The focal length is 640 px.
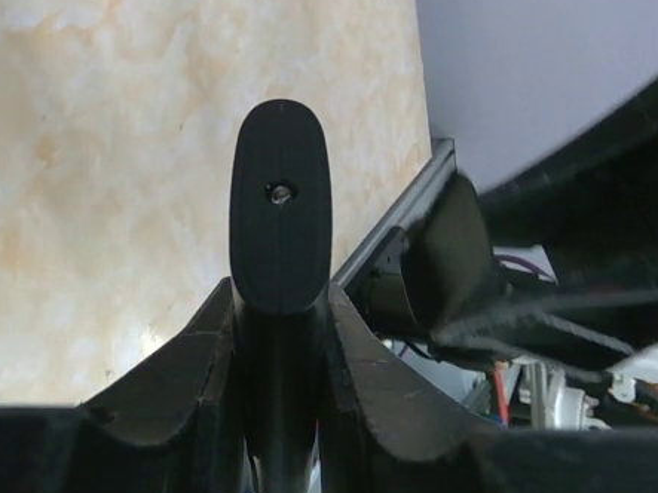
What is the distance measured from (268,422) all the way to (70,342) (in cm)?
22.7

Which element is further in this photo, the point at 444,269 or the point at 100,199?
the point at 100,199

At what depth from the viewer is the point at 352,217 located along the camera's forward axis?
0.588m

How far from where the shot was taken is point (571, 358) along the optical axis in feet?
0.862

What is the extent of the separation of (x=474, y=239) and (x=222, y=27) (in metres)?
0.250

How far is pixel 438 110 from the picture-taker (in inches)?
32.21

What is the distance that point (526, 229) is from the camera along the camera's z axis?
27.5cm

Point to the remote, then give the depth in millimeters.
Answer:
(281, 210), 94 millimeters

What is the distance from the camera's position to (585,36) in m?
0.703

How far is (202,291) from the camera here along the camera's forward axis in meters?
0.397

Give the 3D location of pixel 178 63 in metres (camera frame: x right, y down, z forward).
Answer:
(-0.087, -0.106, 0.361)

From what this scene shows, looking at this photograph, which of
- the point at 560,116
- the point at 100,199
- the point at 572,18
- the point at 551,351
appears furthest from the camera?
the point at 560,116

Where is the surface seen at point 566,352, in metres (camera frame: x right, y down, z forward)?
(0.092, 0.041, 0.261)

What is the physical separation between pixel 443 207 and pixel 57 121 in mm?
183

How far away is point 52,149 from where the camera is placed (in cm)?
28.7

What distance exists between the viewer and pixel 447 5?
745 mm

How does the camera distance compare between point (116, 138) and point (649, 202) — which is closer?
point (649, 202)

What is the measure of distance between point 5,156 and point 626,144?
25.2 cm
